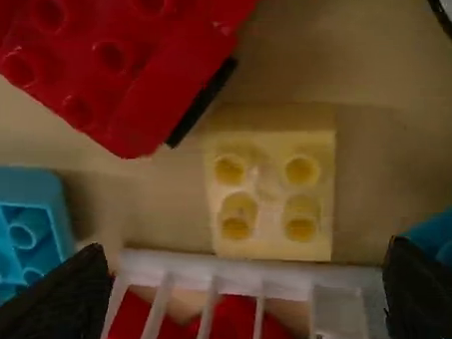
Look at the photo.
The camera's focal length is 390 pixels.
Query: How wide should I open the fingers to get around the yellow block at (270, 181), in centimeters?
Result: 3.1 centimeters.
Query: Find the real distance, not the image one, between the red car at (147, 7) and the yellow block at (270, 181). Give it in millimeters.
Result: 48 millimeters.
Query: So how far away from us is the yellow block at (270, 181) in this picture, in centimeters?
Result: 9.3 centimeters.
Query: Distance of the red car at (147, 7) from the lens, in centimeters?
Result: 7.8 centimeters.
